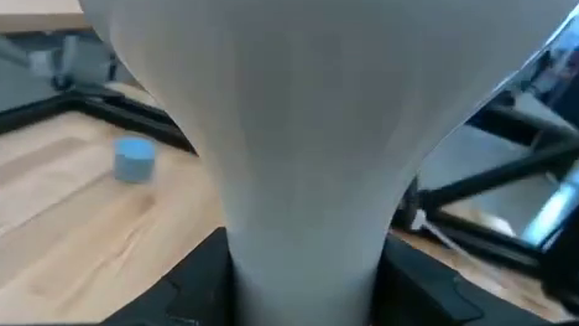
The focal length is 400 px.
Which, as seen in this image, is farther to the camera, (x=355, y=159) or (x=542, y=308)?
(x=542, y=308)

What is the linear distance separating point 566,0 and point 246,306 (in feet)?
0.24

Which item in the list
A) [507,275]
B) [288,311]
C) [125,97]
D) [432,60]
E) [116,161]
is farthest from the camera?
[125,97]

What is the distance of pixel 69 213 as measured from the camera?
15.06 inches

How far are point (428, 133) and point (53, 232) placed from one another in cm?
38.0

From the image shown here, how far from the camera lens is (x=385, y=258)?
8.5 cm

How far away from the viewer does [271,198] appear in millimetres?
70

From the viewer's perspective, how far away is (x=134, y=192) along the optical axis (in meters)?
0.45

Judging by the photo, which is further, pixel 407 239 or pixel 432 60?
pixel 407 239

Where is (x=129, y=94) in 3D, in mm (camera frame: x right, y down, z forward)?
(-278, -118, 684)

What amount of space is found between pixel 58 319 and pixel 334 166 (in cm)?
29.7

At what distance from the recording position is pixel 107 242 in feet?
1.19

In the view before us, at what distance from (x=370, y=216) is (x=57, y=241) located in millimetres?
357

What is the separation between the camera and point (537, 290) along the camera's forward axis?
0.53 meters

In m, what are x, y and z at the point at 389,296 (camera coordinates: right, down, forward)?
(0.020, 0.027, 0.082)

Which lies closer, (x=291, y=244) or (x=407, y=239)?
(x=291, y=244)

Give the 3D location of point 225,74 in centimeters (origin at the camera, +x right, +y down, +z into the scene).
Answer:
(-0.9, -1.3, 5.8)

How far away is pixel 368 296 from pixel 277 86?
51 millimetres

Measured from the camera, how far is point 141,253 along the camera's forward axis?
36.4 centimetres

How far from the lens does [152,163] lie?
47.0 cm

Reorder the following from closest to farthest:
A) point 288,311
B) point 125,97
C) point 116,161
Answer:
point 288,311
point 116,161
point 125,97

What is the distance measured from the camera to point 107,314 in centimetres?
29.4

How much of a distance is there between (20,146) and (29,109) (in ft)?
0.27
